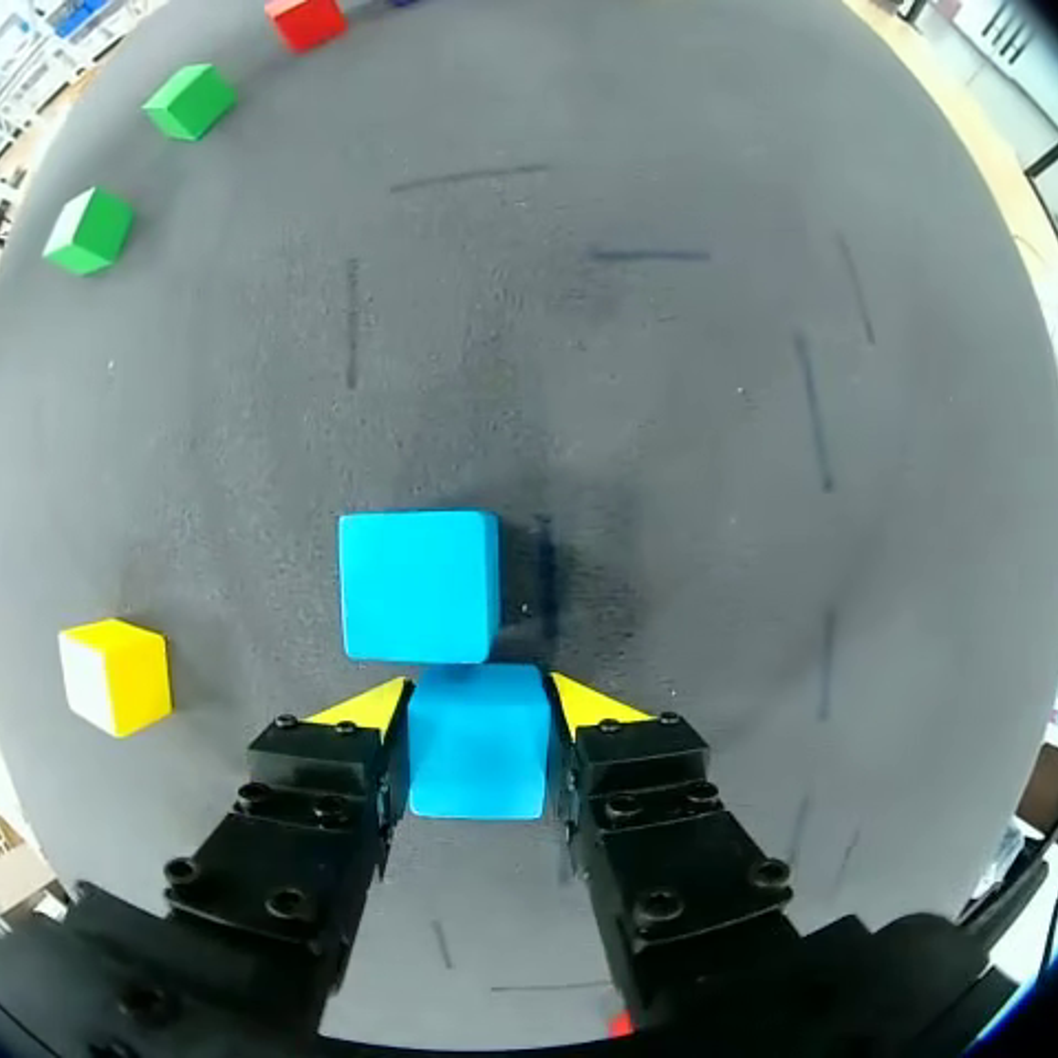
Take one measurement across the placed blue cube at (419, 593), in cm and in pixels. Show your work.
Actual size ~ 3.0 cm
Opposite edges: (419, 512), (419, 664)
Size in the image = 664 - 512 = 152 px
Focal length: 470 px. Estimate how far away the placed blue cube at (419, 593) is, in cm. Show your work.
Depth = focal length * actual size / size in the image = 470 * 3.0 / 152 = 9.3 cm
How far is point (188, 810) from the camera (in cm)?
12.8
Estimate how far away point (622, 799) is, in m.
0.061
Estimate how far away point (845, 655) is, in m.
0.105
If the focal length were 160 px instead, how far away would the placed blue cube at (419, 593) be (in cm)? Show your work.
Depth = focal length * actual size / size in the image = 160 * 3.0 / 152 = 3.2 cm
